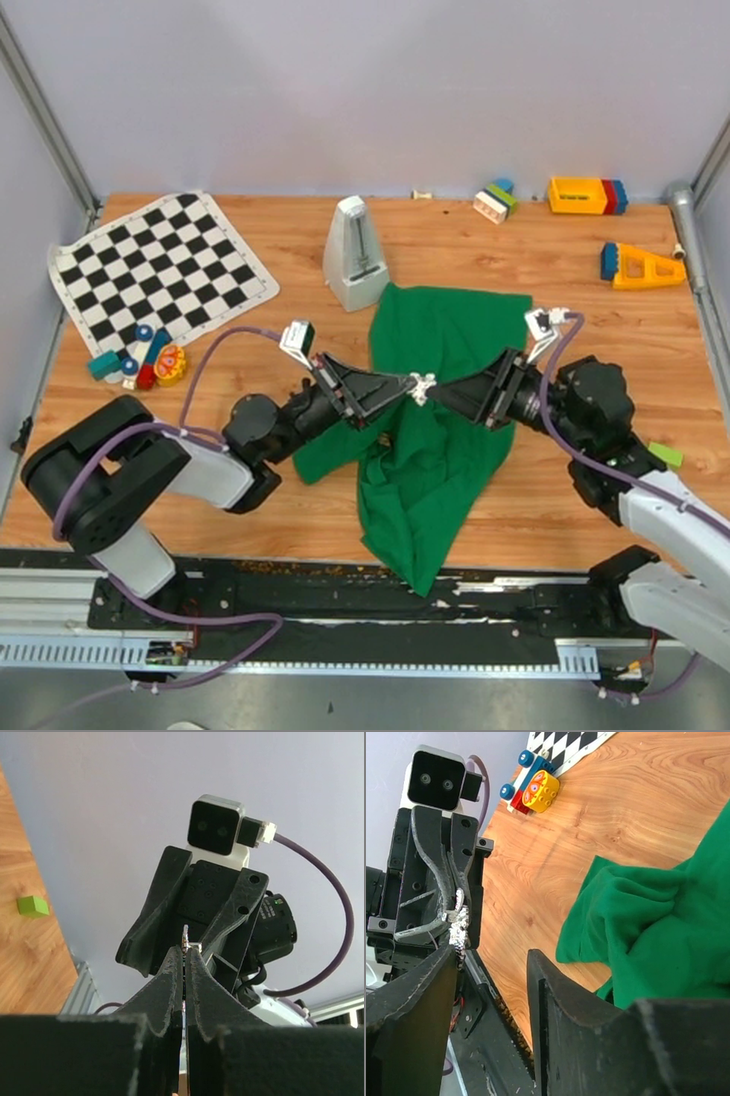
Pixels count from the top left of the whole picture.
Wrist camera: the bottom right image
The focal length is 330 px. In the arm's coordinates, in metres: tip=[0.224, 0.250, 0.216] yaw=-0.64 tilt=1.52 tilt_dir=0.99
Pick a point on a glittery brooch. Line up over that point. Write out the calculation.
Glittery brooch: pixel (459, 925)
Spot straight below the gripper: (625, 998)
Error right in the picture ≈ -0.002 m
Error up in the picture ≈ 0.008 m
Picture right, in the arm's axes = (cos(yaw), sin(yaw)) = (cos(-0.64), sin(-0.64)) = (0.802, -0.597)
Picture up, in the arm's axes = (-sin(yaw), cos(yaw)) = (0.597, 0.802)
Move = error right * picture right + error up * picture up = -0.002 * (0.802, -0.597) + 0.008 * (0.597, 0.802) = (0.003, 0.008) m
Target = tip + move = (0.224, 0.250) + (0.003, 0.008) = (0.227, 0.258) m
Distance to move = sqrt(0.003^2 + 0.008^2) = 0.009 m
Lined up to begin with (within 0.02 m)? 0.009 < 0.02, so yes
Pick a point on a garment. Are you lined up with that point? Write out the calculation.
Garment: pixel (717, 899)
Spot straight below the gripper: (625, 998)
Error right in the picture ≈ 0.047 m
Error up in the picture ≈ 0.088 m
Picture right, in the arm's axes = (cos(yaw), sin(yaw)) = (cos(-0.64), sin(-0.64)) = (0.802, -0.597)
Picture up, in the arm's axes = (-sin(yaw), cos(yaw)) = (0.597, 0.802)
Move = error right * picture right + error up * picture up = 0.047 * (0.802, -0.597) + 0.088 * (0.597, 0.802) = (0.090, 0.043) m
Target = tip + move = (0.224, 0.250) + (0.090, 0.043) = (0.314, 0.293) m
Distance to move = sqrt(0.090^2 + 0.043^2) = 0.100 m
Lined up (within 0.02 m)? 0.100 >= 0.02, so no
